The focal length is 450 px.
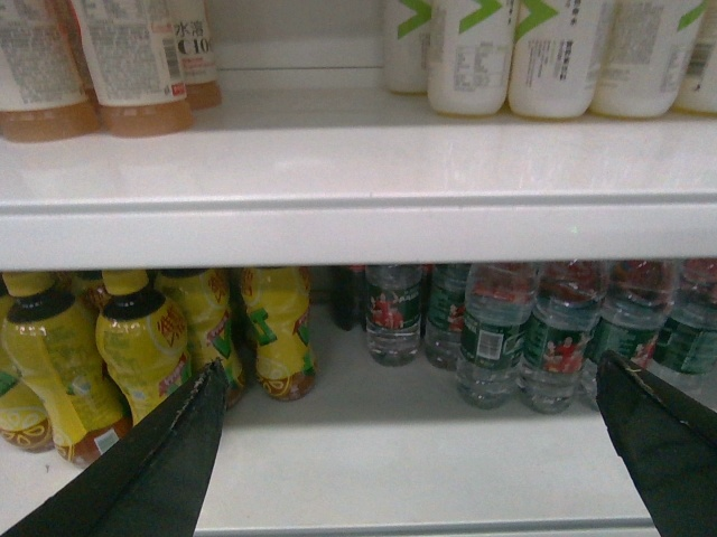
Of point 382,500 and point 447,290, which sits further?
point 447,290

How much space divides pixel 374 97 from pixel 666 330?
1.228 ft

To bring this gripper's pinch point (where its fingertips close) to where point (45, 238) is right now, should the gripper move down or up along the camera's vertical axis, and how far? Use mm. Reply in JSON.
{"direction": "up", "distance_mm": 44}

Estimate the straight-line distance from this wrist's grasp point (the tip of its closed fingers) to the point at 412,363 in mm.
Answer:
453

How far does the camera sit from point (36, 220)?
219 millimetres

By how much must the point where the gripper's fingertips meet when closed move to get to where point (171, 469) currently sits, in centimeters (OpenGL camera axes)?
(-4.2, -0.9, 2.4)

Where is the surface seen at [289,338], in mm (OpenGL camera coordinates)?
(-76, -56, -440)

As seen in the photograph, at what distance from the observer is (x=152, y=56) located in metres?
0.307

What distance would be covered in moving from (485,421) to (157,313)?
1.090ft

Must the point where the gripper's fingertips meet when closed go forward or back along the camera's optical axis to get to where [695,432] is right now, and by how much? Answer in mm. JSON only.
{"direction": "back", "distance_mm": 26}

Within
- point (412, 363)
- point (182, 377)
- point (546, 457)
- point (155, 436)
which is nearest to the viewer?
point (155, 436)

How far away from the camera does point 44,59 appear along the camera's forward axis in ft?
0.990

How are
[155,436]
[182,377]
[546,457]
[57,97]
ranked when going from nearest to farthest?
[155,436] < [57,97] < [182,377] < [546,457]

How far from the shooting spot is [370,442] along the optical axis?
44.5 cm

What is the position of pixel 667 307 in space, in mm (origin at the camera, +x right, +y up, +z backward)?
(265, -23, -397)

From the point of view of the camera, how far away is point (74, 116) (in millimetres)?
328

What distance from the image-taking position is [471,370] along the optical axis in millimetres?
468

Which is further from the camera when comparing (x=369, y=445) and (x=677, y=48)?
(x=369, y=445)

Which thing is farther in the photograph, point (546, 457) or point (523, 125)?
point (546, 457)

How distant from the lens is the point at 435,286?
1.623ft

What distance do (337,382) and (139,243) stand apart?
33.4cm

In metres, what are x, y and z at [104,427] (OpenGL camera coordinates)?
(-0.238, -0.134, -0.406)

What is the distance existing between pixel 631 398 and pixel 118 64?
349 mm

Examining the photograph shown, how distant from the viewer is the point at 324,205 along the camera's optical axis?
22.3cm

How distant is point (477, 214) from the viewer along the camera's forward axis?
221mm

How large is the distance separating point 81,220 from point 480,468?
377mm

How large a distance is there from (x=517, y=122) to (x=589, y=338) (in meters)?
0.217
